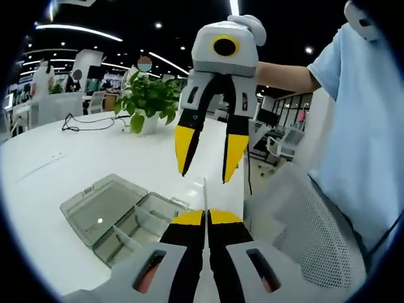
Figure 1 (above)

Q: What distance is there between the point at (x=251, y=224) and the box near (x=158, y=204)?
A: About 21.4 centimetres.
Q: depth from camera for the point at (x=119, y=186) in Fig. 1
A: Somewhere near 23.2 centimetres.
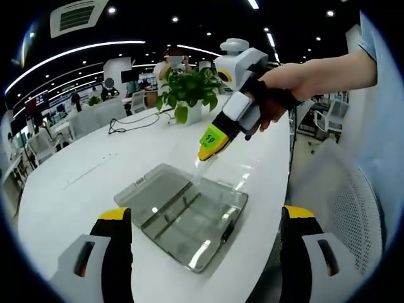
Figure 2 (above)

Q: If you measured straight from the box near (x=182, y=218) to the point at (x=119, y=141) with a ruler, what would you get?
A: Approximately 52.4 centimetres.
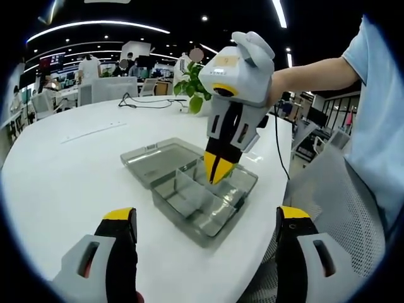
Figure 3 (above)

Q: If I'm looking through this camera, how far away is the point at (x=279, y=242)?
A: The camera is 6.0 centimetres from the point at (x=279, y=242).
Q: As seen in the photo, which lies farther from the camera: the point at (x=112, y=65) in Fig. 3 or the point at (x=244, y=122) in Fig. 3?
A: That would be the point at (x=112, y=65) in Fig. 3.
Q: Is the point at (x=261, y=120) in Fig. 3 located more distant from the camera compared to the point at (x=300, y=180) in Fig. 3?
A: no
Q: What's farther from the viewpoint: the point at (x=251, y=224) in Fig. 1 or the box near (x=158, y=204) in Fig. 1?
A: My answer is the point at (x=251, y=224) in Fig. 1.
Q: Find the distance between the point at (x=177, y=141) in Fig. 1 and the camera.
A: Around 13.0 centimetres.
